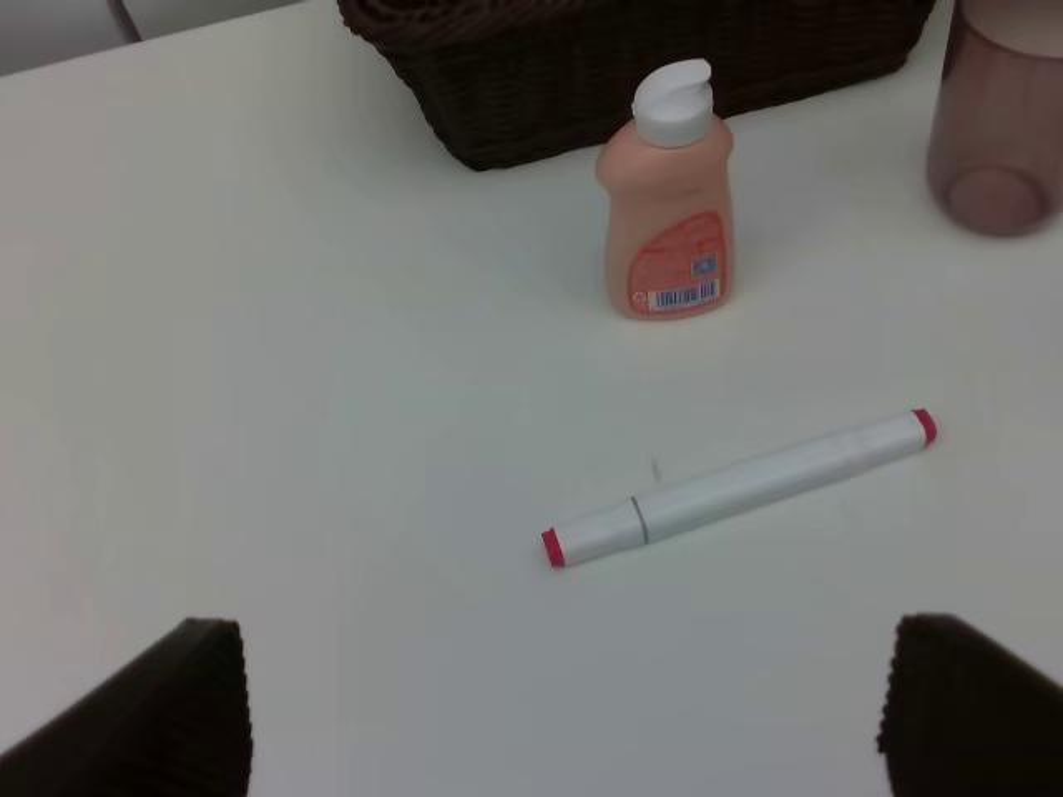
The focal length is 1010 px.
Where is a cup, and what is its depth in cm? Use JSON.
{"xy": [997, 127], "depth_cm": 40.4}
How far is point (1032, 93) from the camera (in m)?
0.382
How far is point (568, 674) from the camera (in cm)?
35.9
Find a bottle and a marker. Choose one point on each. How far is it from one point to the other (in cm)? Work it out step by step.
Bottle: at (670, 226), depth ≈ 40.1 cm
Marker: at (741, 485), depth ≈ 38.3 cm
Gap in the image plane ≈ 10.4 cm
Depth gap = 40.1 - 38.3 = 1.8 cm
Total distance = √(gap in the image plane² + depth gap²) = √(10.4² + 1.8²) = 10.6 cm
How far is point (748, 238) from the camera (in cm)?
46.9
